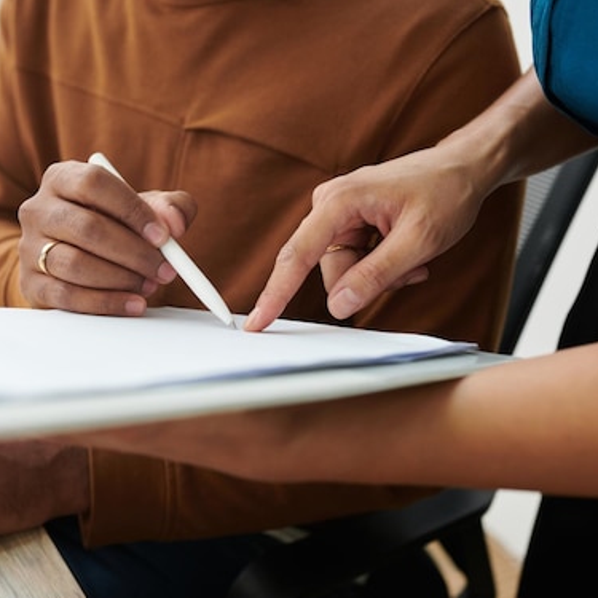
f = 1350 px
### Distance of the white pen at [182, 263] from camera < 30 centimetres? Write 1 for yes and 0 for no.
0

